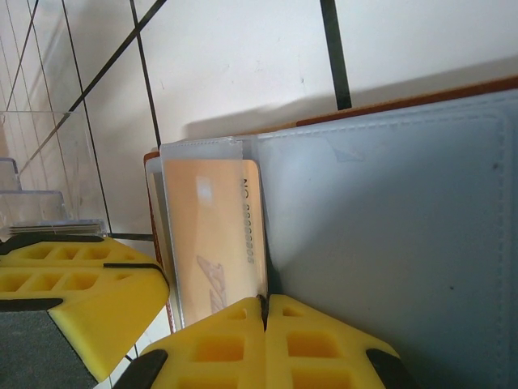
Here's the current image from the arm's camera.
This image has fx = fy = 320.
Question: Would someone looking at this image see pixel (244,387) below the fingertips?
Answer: yes

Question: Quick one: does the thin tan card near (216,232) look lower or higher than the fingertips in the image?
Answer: higher

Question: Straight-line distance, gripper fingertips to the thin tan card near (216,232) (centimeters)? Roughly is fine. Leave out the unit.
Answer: 3

